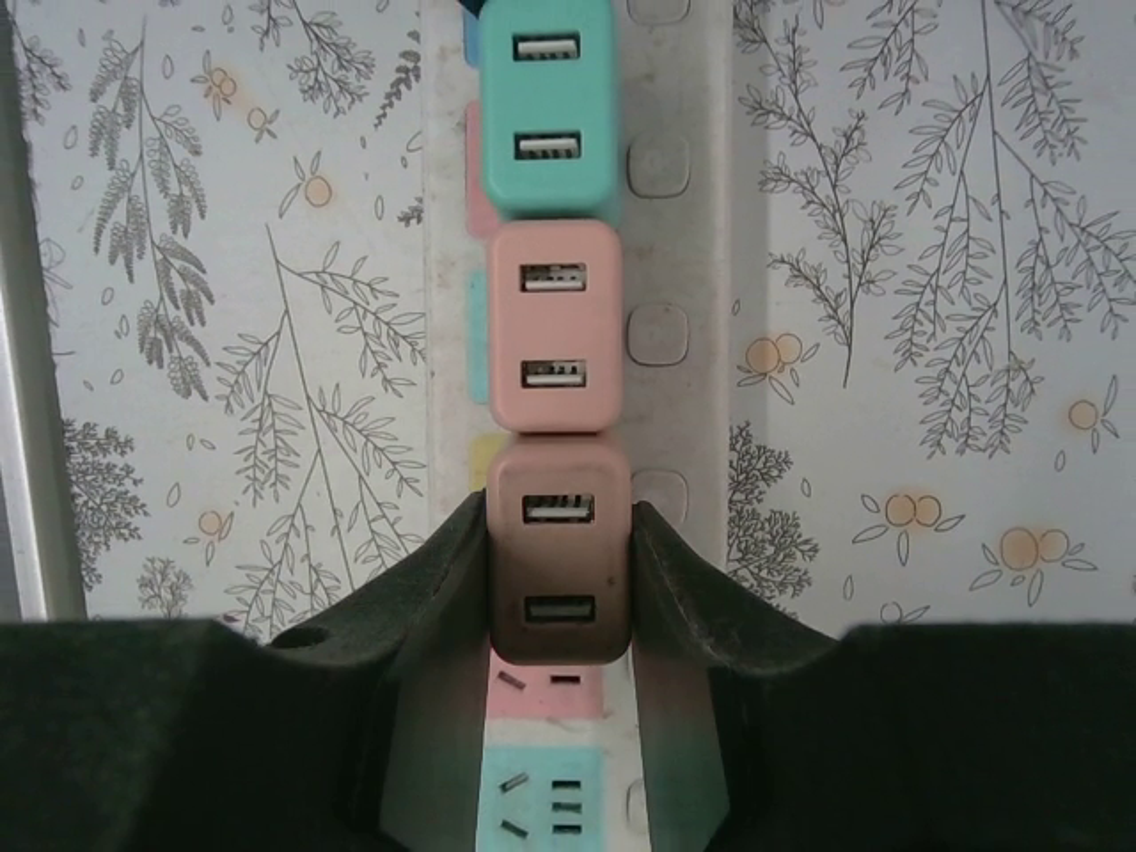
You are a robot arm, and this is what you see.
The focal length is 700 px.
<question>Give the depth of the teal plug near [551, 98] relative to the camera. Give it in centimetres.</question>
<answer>The teal plug near [551, 98] is at a depth of 12.8 cm.</answer>
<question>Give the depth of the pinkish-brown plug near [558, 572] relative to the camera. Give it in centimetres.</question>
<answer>The pinkish-brown plug near [558, 572] is at a depth of 12.6 cm.</answer>
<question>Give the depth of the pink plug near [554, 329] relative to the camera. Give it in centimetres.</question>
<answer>The pink plug near [554, 329] is at a depth of 12.9 cm.</answer>
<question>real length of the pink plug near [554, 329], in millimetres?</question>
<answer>Tip to tip, the pink plug near [554, 329] measures about 39 mm.</answer>
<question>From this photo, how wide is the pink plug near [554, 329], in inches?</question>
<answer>From the image, the width of the pink plug near [554, 329] is estimated at 1.0 in.</answer>
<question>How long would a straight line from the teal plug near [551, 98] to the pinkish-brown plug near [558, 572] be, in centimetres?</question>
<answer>The segment joining the teal plug near [551, 98] and the pinkish-brown plug near [558, 572] has a length of 8.7 cm.</answer>
